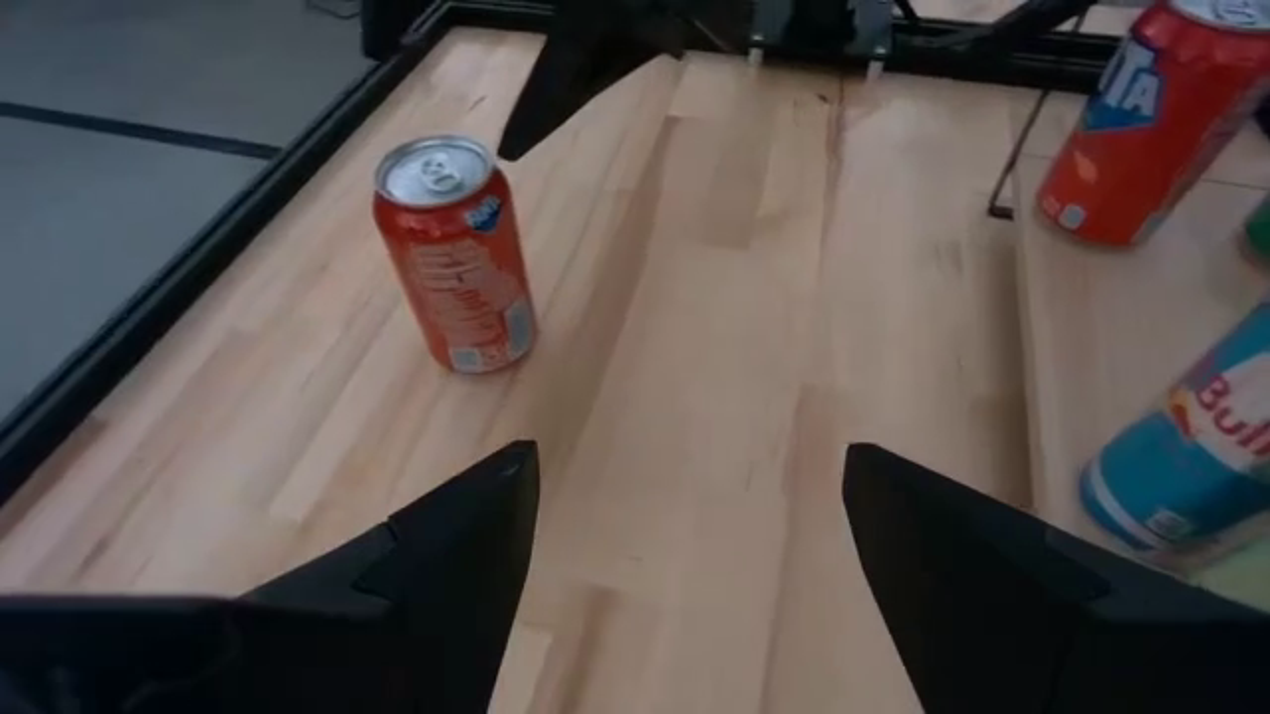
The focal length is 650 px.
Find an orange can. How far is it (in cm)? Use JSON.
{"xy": [459, 254], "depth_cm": 29.6}
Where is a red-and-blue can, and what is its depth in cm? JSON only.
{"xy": [1142, 119], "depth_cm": 30.9}
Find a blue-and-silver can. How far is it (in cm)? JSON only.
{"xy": [1191, 447], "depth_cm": 21.3}
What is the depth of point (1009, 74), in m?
0.562
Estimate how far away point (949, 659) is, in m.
0.077
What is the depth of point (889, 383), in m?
0.366
